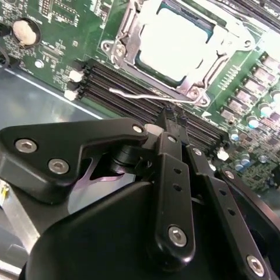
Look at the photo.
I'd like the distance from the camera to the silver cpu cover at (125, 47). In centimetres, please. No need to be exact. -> 18 centimetres
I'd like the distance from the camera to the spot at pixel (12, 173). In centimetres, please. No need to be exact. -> 7 centimetres
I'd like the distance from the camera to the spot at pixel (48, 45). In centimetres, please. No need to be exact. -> 20 centimetres
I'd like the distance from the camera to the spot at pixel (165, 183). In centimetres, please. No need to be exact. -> 8 centimetres
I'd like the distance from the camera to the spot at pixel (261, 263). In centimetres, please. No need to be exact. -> 6 centimetres
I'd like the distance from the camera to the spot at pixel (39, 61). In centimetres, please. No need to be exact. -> 21 centimetres
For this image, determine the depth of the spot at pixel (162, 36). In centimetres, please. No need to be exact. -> 17 centimetres
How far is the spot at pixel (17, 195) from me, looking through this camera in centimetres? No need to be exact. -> 7 centimetres
